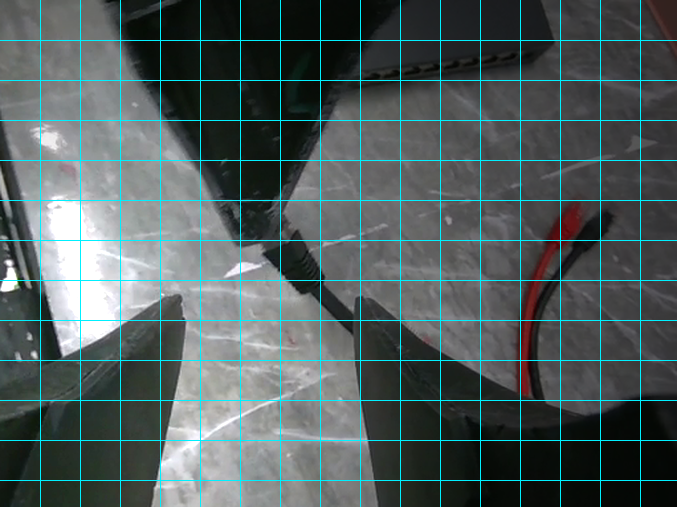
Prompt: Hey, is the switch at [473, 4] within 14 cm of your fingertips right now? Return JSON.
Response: {"result": false}

